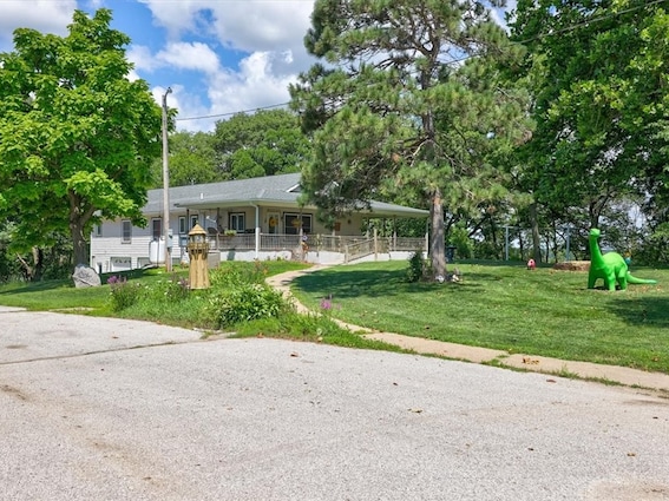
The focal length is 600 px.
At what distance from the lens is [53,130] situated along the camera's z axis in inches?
828

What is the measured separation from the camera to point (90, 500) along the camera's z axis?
355 centimetres

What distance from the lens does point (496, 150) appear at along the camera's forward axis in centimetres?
2580

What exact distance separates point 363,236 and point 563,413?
95.0 ft

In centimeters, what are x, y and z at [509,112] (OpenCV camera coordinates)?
(441, -349, 1523)

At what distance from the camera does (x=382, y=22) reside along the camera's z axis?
16900mm

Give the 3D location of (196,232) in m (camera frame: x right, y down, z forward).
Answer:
(-3.64, -0.47, 15.86)

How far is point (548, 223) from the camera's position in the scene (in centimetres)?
3975

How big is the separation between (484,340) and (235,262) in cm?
1927

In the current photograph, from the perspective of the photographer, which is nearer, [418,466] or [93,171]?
[418,466]

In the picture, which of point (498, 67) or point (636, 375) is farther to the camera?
point (498, 67)

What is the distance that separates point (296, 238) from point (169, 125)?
851cm

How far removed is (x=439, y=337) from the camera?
10255mm

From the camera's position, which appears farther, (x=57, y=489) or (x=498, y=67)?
(x=498, y=67)

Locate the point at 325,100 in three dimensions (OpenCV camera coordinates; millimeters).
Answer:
(-269, -4267, 17139)

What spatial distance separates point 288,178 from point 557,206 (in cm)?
1463

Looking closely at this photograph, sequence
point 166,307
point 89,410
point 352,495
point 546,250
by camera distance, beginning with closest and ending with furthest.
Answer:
point 352,495, point 89,410, point 166,307, point 546,250

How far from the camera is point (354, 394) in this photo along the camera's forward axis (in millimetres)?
6349

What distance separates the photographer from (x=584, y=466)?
4235 mm

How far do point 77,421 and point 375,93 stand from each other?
12.0m

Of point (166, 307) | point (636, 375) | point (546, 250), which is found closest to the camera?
point (636, 375)

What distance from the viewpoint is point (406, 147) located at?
1698 cm

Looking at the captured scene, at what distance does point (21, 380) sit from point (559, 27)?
23.5m
